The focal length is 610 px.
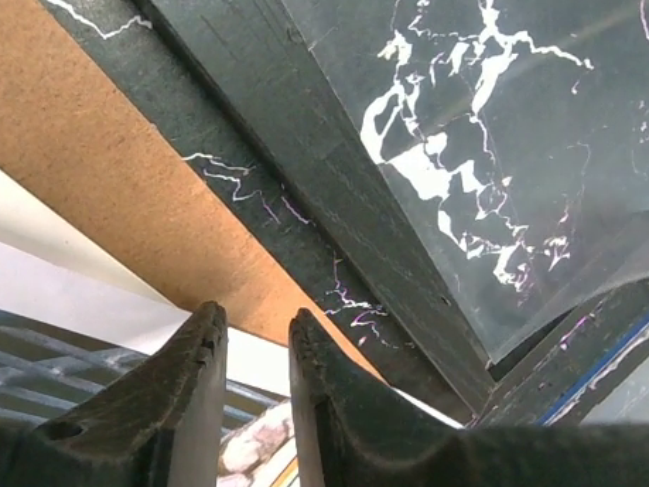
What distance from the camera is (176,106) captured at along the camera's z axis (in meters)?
0.124

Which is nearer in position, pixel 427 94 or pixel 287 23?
pixel 287 23

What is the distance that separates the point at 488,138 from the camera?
0.627ft

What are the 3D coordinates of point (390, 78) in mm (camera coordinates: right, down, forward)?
(16, -41, 154)

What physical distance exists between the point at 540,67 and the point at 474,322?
4.21 inches

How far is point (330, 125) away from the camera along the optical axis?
15.0cm

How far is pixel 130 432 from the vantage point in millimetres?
71

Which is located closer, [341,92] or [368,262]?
[341,92]

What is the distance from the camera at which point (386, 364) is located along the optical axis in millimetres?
230

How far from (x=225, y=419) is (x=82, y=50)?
12.2cm

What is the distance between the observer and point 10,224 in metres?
0.114

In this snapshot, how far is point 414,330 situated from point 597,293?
13.1 cm

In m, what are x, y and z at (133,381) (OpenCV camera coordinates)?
(-0.029, 0.021, 0.092)

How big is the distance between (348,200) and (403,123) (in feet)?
0.082

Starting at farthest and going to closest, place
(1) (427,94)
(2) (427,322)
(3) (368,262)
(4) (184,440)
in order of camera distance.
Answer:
(2) (427,322), (3) (368,262), (1) (427,94), (4) (184,440)

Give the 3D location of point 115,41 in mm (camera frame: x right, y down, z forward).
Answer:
(-39, -37, 109)

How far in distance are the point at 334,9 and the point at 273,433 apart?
140 mm

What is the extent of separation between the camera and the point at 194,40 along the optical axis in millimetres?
118

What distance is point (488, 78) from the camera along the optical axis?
17.6 cm

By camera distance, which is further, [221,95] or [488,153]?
[488,153]

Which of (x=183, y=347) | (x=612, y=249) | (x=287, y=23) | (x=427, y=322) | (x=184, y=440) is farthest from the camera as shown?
(x=612, y=249)

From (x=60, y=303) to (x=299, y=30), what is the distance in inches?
3.12

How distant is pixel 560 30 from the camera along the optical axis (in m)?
0.182
